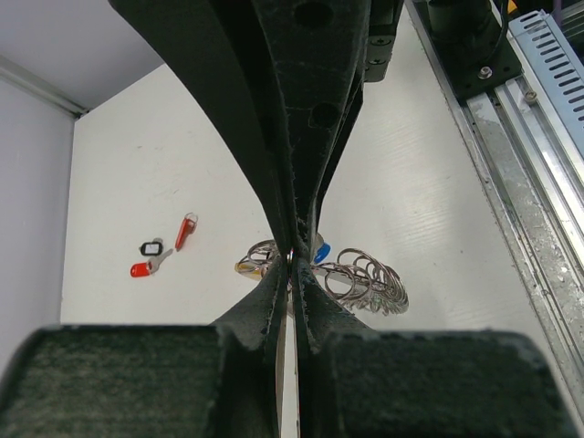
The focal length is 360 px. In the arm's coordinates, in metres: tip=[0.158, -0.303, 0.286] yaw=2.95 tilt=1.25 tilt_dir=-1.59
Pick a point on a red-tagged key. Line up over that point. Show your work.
Red-tagged key: at (189, 223)
Spot straight below the gripper: (413, 313)
Gap right in the picture ≈ -0.313 m
Gap up in the picture ≈ 0.142 m
Picture right, in the arm's axes = (cos(yaw), sin(yaw)) = (cos(2.95), sin(2.95)) = (-0.982, 0.190)
Picture up, in the arm's axes = (-sin(yaw), cos(yaw)) = (-0.190, -0.982)
Move = gap right × picture right + gap up × picture up = -0.313 × (-0.982, 0.190) + 0.142 × (-0.190, -0.982) = (0.280, -0.199) m
Target = tip + move = (0.158, -0.303) + (0.280, -0.199) = (0.438, -0.502) m
Length of the move = √(0.280² + (-0.199)²) = 0.344 m
Lined up to begin with (within 0.02 m)? 0.344 ≥ 0.02, so no
